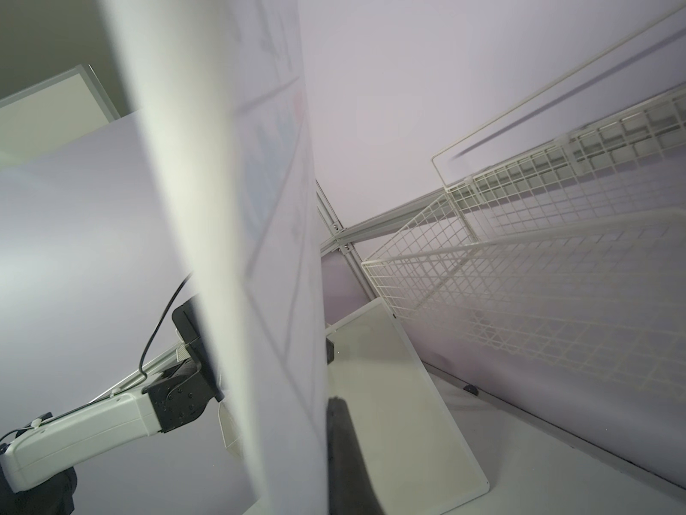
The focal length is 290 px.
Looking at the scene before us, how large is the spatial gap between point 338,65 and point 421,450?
58.8 cm

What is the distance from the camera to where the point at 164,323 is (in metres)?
0.684

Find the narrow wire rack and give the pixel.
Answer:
(563,267)

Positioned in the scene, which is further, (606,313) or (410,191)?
(410,191)

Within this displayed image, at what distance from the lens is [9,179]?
600 millimetres

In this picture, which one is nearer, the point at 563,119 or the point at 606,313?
the point at 563,119

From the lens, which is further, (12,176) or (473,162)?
(12,176)

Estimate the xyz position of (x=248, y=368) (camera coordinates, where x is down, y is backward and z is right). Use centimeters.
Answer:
(1.7, -4.6, -1.6)

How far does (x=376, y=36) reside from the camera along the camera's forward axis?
0.371 metres

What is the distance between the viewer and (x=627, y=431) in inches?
15.38

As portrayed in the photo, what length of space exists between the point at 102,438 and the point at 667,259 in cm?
59.5

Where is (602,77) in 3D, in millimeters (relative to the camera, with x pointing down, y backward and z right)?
(-124, -223, 190)

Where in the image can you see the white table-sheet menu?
(264, 267)

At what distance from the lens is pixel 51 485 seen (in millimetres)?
355

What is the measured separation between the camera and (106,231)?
2.159 ft

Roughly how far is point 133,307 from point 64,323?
14.3cm

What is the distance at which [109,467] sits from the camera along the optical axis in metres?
0.646

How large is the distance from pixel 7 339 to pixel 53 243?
21.2 cm

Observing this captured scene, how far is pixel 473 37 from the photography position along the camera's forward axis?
0.910 ft
